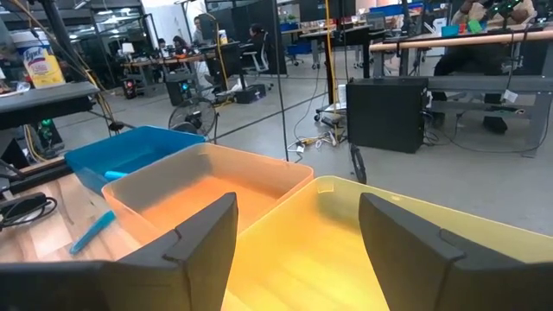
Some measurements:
How far back from the lens is the point at x=473, y=182? In m, please. -> 1.86 metres.
What distance is there between the orange tray @ x=207, y=187 and the point at x=44, y=99? In m, please. -> 0.31 metres.
Need depth of the orange tray @ x=207, y=187 from the camera. In m, please. -> 0.49 metres.
